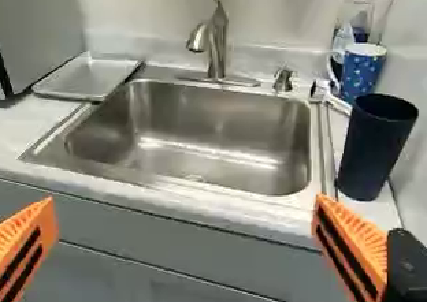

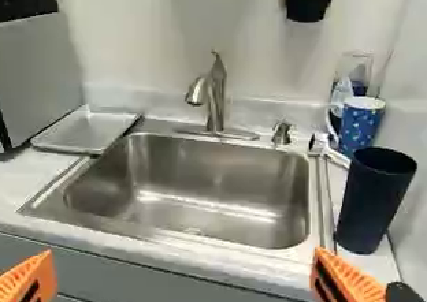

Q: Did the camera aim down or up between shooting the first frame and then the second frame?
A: up
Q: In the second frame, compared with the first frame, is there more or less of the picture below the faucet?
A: less
